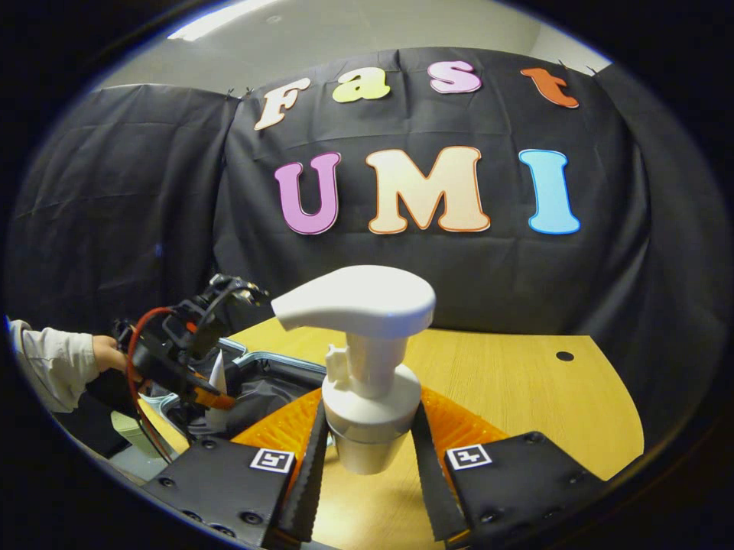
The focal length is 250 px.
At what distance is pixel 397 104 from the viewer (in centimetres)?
68.0

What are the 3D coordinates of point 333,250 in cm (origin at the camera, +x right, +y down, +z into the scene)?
(-11.4, -9.7, 83.4)

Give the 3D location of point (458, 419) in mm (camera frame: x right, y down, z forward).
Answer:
(43, 78, 91)

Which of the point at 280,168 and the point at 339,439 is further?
the point at 280,168

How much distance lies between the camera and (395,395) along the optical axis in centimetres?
9.8

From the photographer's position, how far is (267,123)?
2.822 ft

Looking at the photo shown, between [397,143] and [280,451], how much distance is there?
0.867m

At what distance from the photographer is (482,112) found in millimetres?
587

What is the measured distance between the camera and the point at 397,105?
26.82 inches

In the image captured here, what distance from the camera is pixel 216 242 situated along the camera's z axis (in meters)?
0.955

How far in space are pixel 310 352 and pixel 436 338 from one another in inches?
14.85

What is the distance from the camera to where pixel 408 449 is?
11.25 inches

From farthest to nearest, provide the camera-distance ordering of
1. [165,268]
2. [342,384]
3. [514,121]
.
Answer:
[165,268]
[514,121]
[342,384]

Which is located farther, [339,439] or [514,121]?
[514,121]

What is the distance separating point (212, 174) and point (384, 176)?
2.677ft

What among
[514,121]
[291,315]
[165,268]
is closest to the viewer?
[291,315]

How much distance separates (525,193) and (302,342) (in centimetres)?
88.4

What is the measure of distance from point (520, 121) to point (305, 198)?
33.03 inches

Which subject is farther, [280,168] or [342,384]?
[280,168]

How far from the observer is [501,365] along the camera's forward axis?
50.6 cm

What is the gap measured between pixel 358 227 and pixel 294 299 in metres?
0.735

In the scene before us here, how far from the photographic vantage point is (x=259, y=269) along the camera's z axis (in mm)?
974

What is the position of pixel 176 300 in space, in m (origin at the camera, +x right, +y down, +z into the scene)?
(-0.853, 0.122, 0.845)
